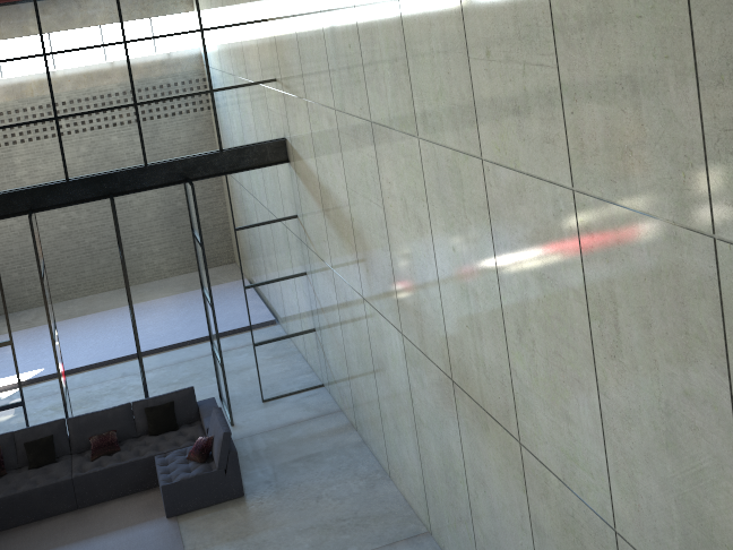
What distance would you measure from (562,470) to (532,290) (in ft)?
4.29

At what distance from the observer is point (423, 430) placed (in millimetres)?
10800

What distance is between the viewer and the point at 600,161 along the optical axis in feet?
19.0

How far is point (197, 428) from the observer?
13821 mm

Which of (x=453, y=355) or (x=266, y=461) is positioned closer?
(x=453, y=355)

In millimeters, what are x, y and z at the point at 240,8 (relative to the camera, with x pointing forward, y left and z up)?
(13861, 1822, 3786)

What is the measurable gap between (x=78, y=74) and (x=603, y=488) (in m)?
9.52

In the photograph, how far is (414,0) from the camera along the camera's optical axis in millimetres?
8059

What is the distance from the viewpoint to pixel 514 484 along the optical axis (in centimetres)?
853

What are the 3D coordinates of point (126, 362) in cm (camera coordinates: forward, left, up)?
(1788, 417, -148)

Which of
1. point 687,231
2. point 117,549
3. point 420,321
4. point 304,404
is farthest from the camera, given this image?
point 304,404

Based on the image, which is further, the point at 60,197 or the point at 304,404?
the point at 304,404

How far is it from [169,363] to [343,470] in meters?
5.46

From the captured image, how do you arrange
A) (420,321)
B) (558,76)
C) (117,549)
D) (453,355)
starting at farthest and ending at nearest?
(117,549), (420,321), (453,355), (558,76)

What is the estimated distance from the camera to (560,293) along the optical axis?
6.76 meters

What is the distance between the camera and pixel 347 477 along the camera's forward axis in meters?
12.9

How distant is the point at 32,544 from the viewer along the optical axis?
12.5 m

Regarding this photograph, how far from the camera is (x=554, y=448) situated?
24.7ft

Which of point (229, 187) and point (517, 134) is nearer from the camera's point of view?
point (517, 134)

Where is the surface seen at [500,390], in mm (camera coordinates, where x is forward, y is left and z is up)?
(8311, -1079, -909)

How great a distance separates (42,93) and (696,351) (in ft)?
34.5

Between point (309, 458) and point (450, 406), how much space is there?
4.27 metres

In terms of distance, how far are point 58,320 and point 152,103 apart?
327 inches
